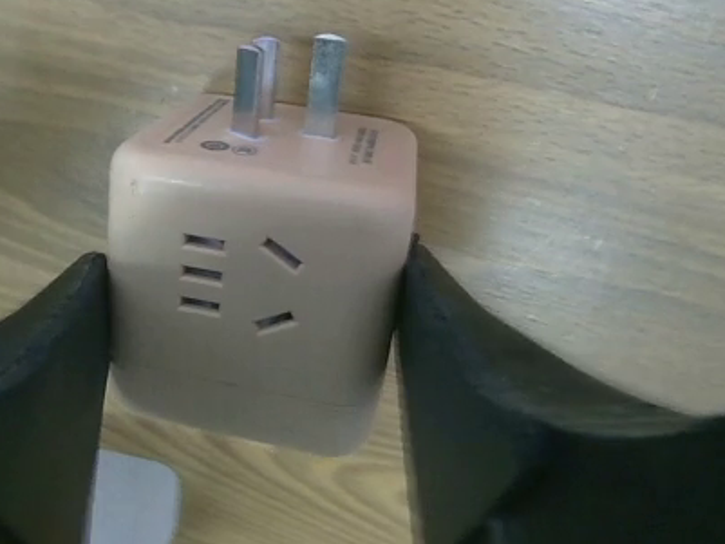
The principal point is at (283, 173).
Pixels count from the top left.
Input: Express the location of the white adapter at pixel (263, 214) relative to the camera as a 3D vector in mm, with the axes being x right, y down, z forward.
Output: -3, 7, 119
